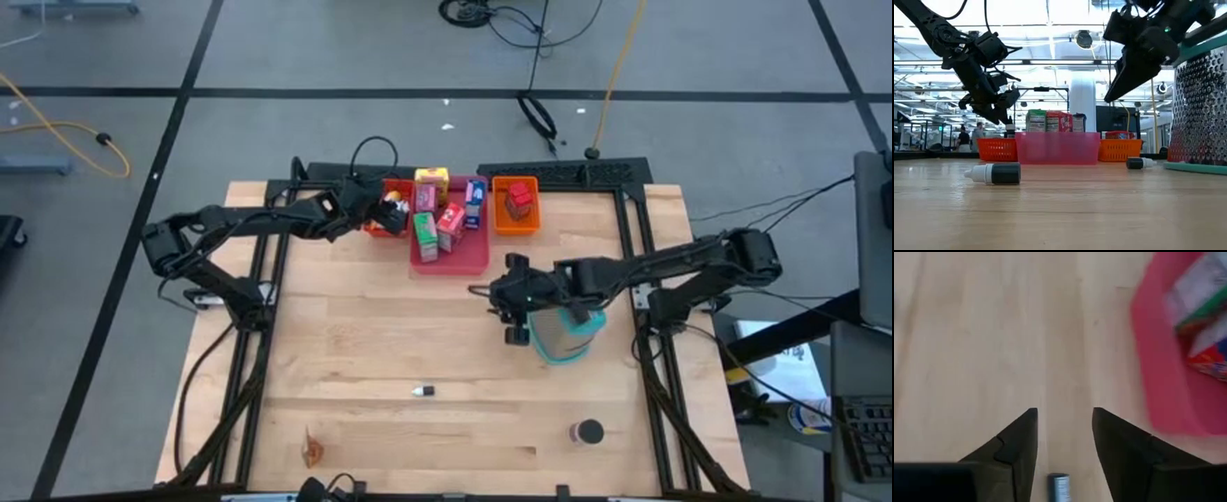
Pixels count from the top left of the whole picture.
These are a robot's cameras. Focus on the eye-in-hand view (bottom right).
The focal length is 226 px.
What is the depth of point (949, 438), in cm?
20.2
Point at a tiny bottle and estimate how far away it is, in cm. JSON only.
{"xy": [1057, 488], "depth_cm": 19.3}
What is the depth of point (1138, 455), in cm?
6.5
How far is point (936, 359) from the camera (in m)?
0.224
